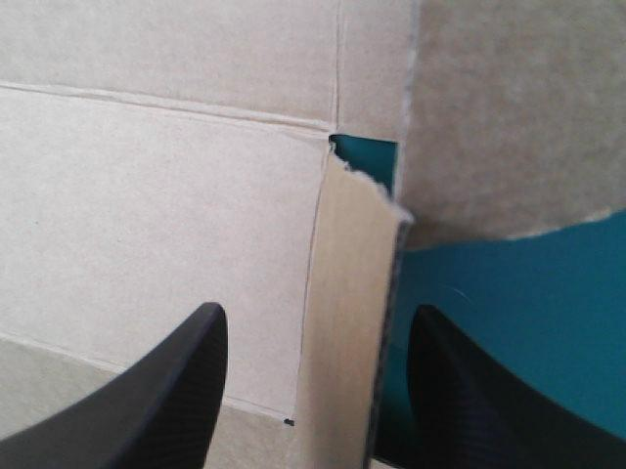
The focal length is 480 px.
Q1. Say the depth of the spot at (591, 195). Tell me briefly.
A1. I'd say 0.136 meters.

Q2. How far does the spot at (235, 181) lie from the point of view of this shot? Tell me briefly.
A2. The camera is 0.173 meters from the spot at (235, 181).

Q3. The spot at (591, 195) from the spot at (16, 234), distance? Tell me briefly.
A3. Roughly 0.234 meters in a straight line.

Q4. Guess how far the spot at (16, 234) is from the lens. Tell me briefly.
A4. Roughly 0.227 meters.

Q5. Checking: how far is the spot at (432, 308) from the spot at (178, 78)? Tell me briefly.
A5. Straight line: 0.111 meters.

